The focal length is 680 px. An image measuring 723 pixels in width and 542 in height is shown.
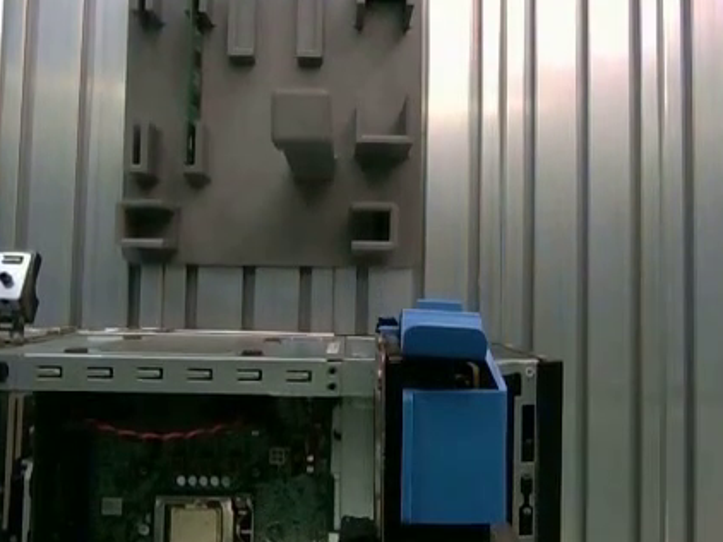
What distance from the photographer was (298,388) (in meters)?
0.306

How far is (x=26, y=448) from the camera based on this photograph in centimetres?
40.2

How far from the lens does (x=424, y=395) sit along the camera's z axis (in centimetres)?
12.4

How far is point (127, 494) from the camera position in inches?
17.87

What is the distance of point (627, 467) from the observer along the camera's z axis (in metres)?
0.477

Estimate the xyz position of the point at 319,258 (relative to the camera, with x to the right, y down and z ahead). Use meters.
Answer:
(-0.029, -0.009, 0.473)

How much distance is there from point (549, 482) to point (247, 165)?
288 mm

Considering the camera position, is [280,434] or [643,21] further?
[643,21]

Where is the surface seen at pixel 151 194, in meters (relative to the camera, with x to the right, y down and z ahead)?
(-0.143, -0.052, 0.468)

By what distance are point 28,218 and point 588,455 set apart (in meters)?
0.427

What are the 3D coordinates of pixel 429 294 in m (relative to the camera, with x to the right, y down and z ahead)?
(0.048, 0.016, 0.479)

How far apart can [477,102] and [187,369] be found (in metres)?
0.295

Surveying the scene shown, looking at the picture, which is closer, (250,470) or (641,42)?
(250,470)

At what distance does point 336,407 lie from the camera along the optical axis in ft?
1.500

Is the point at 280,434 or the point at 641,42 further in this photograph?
the point at 641,42

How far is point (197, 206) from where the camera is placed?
47.0 centimetres

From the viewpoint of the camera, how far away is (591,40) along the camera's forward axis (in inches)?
19.30

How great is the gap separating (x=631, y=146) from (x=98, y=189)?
15.08 inches

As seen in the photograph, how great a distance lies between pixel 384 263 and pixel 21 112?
0.275m

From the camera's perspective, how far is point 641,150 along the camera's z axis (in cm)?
48.7

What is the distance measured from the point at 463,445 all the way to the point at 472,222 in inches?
14.56
